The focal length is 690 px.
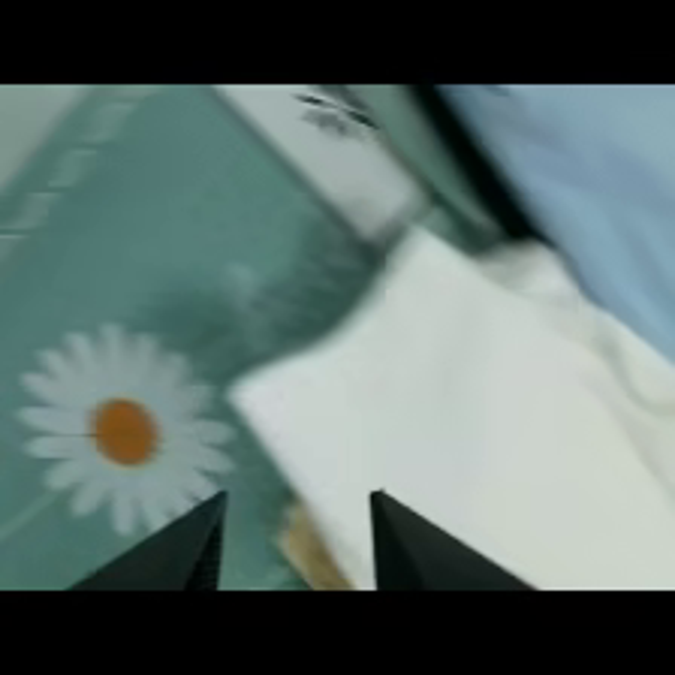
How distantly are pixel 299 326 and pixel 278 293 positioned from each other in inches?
0.89

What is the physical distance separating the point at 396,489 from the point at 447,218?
0.514ft

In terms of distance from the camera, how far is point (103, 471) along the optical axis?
414mm

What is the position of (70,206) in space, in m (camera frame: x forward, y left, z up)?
(0.400, 0.129, 0.098)

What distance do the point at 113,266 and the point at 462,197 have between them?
204 mm

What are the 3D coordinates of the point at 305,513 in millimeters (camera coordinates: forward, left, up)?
(399, -7, -80)

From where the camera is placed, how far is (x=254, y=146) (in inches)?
15.47

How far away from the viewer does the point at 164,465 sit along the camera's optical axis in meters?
0.411

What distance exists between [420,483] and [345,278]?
0.125 metres

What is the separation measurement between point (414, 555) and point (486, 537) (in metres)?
0.271

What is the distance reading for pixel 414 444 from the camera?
15.43 inches

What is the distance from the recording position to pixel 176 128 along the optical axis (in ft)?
1.292

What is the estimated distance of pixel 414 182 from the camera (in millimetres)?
391

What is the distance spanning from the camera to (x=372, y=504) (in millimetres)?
206

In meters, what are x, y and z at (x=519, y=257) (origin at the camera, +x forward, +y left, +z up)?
(0.387, -0.127, 0.066)

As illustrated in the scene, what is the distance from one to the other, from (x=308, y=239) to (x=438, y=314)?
0.085 m

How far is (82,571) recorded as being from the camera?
1.385 feet

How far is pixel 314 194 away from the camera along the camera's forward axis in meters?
0.394
